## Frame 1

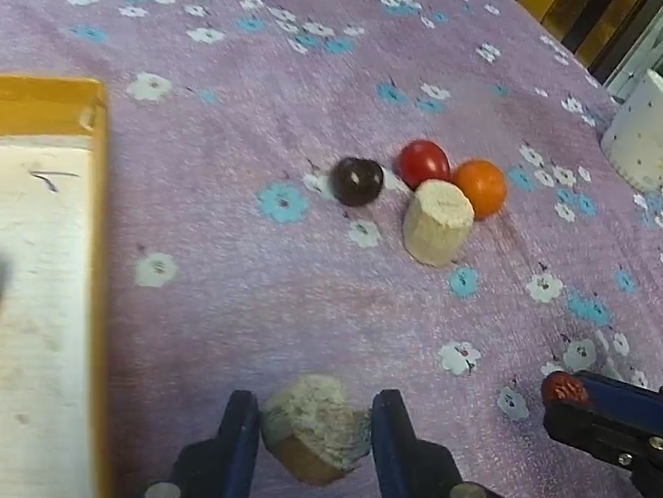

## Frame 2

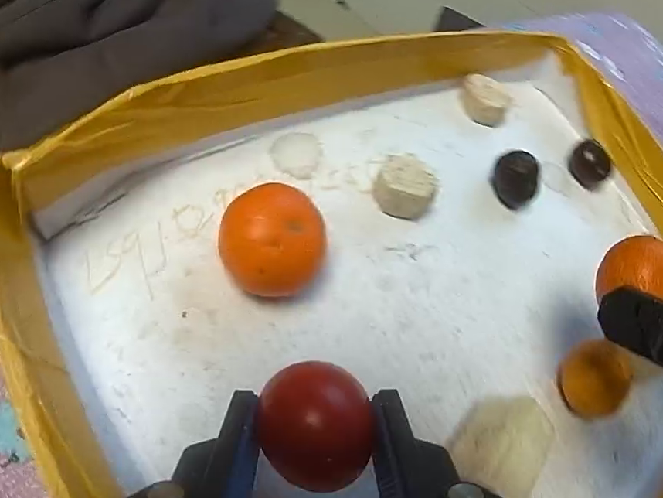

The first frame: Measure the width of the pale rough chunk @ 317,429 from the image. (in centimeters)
2.6 cm
